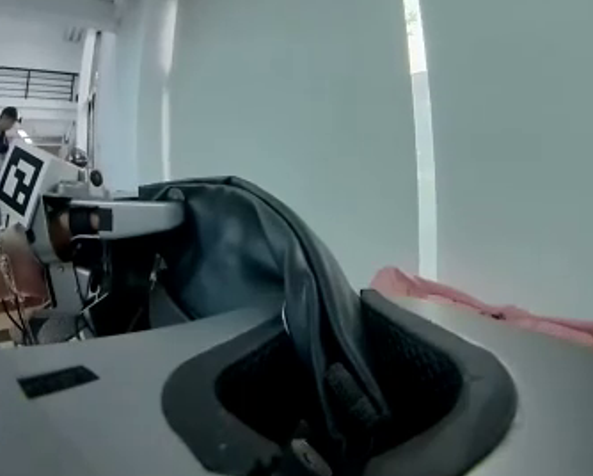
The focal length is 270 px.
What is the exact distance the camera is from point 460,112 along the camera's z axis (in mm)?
551

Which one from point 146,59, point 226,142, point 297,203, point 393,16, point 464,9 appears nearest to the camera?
point 464,9

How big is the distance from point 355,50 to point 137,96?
1515mm

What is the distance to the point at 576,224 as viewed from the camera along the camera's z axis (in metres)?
0.445

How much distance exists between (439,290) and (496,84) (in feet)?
1.721

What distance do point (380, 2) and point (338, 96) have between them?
1.107 feet

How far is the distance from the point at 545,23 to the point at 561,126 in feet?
0.868

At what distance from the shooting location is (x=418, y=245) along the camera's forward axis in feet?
2.446

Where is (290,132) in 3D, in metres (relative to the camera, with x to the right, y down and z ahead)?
(-0.031, -0.390, 0.954)

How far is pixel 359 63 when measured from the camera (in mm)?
691

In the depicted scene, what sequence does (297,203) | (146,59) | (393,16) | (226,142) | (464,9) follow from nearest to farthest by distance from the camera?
1. (464,9)
2. (393,16)
3. (297,203)
4. (226,142)
5. (146,59)

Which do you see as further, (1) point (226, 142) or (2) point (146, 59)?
(2) point (146, 59)

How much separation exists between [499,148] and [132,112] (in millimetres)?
2053

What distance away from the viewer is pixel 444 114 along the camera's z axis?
0.580 m

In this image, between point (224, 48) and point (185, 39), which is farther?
point (185, 39)

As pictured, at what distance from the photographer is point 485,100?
1.640 feet

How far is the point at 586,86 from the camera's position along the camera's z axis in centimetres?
32.5

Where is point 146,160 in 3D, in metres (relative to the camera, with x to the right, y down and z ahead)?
(-0.986, -0.449, 1.626)

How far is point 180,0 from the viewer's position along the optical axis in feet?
4.460

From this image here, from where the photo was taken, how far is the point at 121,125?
183.2cm

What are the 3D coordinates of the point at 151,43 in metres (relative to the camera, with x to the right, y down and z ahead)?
(-1.035, -1.209, 1.417)

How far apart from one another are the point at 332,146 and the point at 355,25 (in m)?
0.412

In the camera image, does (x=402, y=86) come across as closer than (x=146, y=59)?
Yes
